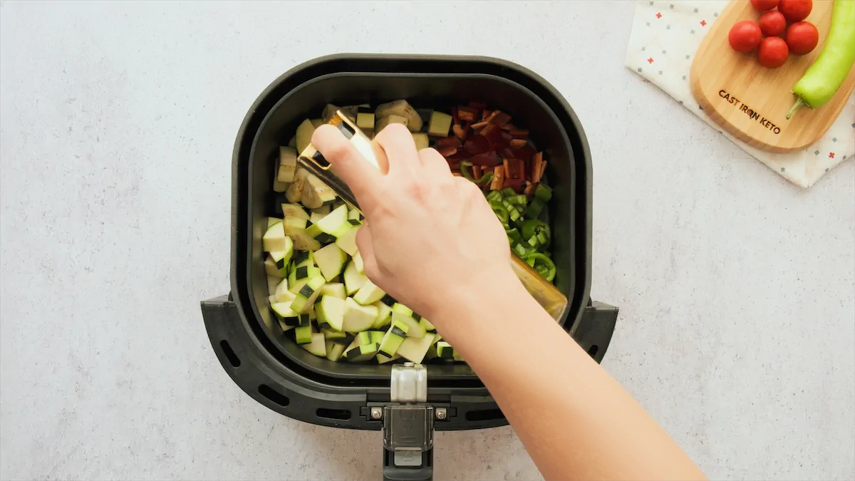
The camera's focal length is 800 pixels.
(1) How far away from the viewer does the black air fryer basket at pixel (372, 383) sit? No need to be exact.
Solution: 54 cm
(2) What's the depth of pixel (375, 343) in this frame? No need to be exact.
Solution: 57 cm
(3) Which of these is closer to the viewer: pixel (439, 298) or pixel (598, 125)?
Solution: Pixel (439, 298)
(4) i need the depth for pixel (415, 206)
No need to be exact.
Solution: 39 cm
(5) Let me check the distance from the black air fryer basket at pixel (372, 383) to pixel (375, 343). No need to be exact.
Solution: 4 cm
